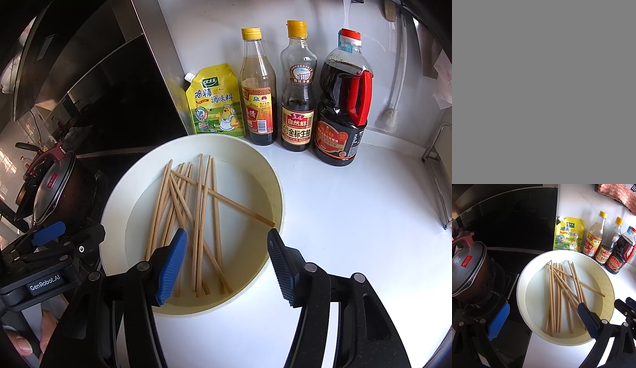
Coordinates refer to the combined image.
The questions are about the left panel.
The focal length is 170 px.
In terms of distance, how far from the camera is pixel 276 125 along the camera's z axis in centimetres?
32.9

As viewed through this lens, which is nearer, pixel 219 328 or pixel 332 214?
pixel 219 328

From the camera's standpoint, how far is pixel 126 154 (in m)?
0.483

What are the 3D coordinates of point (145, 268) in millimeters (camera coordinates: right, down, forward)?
(-40, 37, 73)

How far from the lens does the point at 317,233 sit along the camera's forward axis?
240 millimetres

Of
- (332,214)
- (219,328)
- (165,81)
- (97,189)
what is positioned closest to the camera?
(219,328)

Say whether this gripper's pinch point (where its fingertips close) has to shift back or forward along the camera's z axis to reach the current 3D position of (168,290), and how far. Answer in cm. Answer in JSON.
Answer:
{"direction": "back", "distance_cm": 5.8}

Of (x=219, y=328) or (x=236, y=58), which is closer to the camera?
(x=219, y=328)

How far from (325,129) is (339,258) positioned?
219 millimetres

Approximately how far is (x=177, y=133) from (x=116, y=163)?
0.251 m

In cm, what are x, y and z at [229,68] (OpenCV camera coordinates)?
(0.6, -25.9, 29.3)

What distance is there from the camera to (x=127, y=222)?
0.295 m

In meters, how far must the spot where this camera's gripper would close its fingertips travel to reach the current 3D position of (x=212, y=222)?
0.134

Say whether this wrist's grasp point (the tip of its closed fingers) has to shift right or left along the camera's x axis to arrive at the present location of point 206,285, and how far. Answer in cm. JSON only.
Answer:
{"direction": "left", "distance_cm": 2.8}

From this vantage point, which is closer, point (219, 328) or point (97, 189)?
point (219, 328)

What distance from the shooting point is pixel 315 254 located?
0.224 m

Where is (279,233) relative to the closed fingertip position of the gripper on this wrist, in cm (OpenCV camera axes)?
(5.5, 0.5, 4.6)

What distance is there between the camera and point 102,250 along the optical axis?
205mm

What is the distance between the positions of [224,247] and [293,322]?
0.150 m

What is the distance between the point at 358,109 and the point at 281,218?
0.221 meters

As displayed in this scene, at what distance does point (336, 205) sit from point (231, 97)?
30.2 centimetres

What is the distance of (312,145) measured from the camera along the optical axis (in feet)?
1.119

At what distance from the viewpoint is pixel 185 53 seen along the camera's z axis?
11.00 inches

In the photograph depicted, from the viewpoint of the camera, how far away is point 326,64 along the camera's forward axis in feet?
0.591

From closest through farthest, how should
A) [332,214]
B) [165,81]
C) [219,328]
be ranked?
[219,328], [332,214], [165,81]

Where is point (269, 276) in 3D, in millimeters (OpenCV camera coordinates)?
(61, 118, 222)
